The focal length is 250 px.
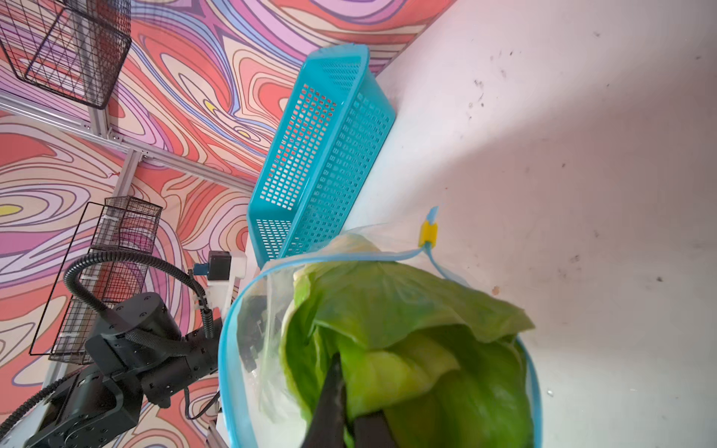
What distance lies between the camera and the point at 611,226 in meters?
0.186

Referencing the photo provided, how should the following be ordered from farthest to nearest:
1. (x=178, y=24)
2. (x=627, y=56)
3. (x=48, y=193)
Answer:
1. (x=48, y=193)
2. (x=178, y=24)
3. (x=627, y=56)

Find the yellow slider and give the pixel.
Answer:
(428, 232)

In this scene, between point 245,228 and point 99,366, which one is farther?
point 245,228

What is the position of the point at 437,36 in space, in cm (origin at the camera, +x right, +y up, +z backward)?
(13.9, 26.4, -37.9)

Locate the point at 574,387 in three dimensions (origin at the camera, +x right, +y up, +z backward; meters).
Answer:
(0.166, -0.111, -0.182)

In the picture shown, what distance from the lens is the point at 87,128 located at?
69.0 centimetres

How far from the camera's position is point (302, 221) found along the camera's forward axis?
376 millimetres

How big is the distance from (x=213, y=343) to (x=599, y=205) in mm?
424

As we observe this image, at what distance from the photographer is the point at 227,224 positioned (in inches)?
35.62

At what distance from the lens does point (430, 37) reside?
0.392 metres

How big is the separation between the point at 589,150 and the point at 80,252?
1.008 m

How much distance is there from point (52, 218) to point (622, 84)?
1.064 meters

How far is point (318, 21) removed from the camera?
439 mm

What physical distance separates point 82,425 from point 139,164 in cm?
72.8

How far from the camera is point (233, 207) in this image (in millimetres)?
932

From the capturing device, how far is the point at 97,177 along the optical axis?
2.318ft

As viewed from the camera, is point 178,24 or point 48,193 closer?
point 178,24
